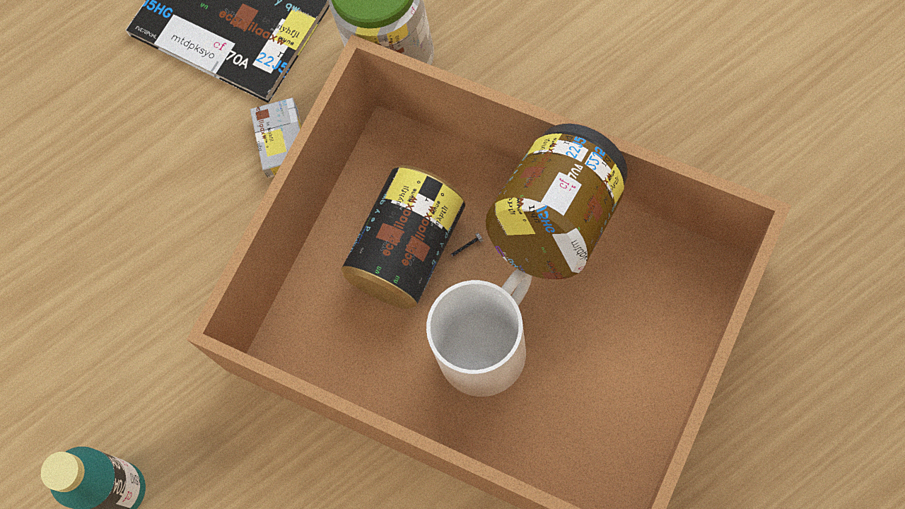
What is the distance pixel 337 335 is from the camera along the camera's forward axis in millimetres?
1058

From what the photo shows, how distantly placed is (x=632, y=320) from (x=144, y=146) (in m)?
0.50

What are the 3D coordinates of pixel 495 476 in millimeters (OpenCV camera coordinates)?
(33, 169, 891)

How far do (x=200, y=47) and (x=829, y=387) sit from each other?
673 millimetres

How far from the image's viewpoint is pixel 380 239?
1005mm

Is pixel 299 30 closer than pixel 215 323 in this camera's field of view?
No

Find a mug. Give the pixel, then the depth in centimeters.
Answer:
[480, 334], 104.2 centimeters

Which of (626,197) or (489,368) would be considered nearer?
(489,368)

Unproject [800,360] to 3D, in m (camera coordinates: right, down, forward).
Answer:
(0.304, 0.092, 1.017)

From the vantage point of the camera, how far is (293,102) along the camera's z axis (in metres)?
1.11

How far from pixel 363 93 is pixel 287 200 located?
0.14 metres

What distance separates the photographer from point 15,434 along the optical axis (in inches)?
41.71

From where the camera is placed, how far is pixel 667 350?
1.03m

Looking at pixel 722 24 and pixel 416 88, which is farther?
pixel 722 24

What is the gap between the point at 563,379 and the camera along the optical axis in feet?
3.37

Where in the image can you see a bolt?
(468,244)

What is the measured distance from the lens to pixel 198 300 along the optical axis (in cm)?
108.3

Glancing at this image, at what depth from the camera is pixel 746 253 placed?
1.05 metres

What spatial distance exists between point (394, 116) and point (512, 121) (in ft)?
0.51
